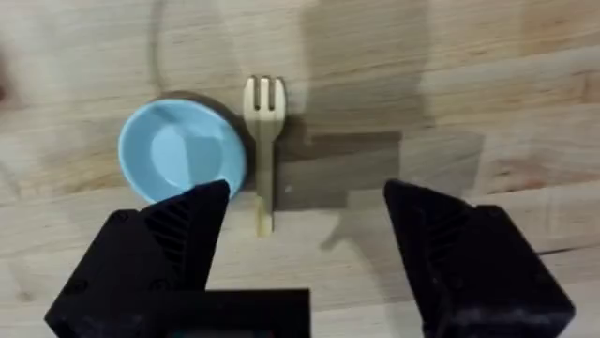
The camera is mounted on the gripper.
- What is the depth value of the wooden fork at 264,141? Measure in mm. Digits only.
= 213
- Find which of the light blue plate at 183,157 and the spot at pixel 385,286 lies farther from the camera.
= spot at pixel 385,286
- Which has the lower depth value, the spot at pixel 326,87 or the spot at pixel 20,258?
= spot at pixel 326,87
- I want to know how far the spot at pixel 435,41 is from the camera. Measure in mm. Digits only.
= 194
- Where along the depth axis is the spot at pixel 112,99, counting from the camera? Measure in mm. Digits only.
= 208
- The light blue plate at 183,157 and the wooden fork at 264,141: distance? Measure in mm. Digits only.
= 53
